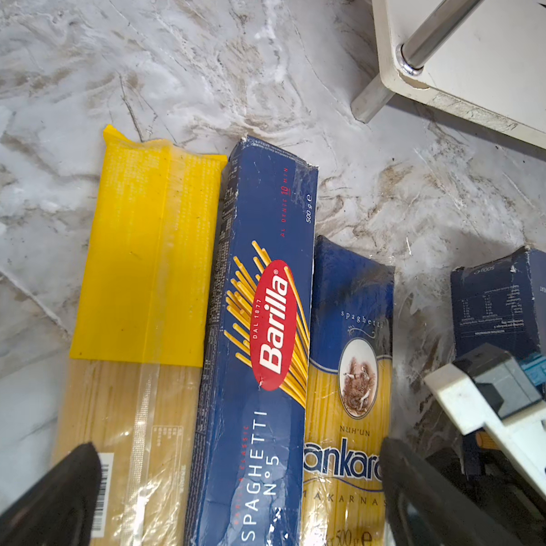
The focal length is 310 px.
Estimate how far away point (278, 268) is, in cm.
21.8
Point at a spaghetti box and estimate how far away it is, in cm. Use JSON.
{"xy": [245, 480], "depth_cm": 18.2}
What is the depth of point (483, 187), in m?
0.383
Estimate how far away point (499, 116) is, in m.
0.306
